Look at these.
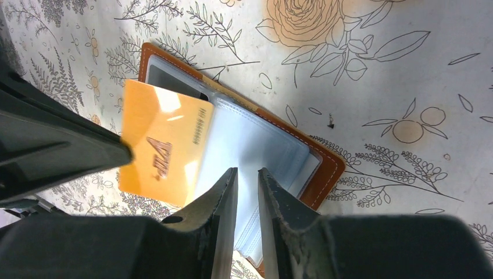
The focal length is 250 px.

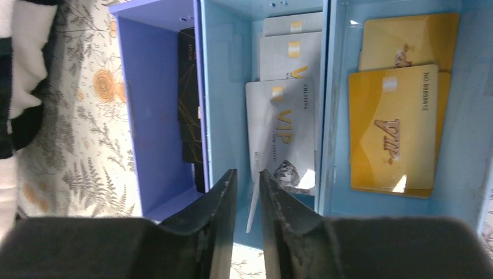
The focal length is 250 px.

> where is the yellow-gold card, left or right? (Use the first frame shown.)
left
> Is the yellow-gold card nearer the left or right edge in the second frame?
right
